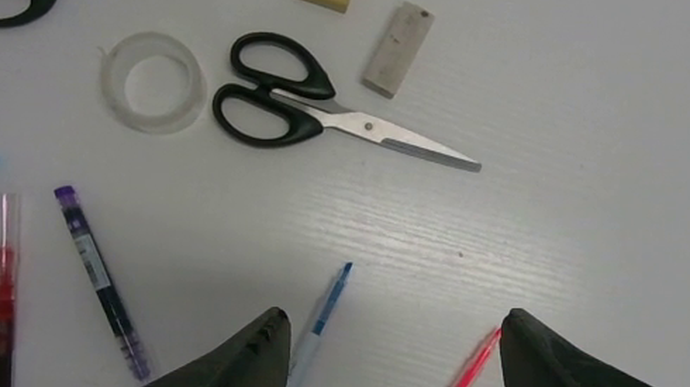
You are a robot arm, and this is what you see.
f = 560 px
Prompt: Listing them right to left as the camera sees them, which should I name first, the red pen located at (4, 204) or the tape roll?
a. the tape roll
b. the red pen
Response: a

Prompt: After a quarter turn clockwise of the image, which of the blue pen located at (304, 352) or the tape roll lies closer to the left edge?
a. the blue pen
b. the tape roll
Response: a

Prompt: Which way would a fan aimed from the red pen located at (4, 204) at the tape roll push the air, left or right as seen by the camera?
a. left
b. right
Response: b

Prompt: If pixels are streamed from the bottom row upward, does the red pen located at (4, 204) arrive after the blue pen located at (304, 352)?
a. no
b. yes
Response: b

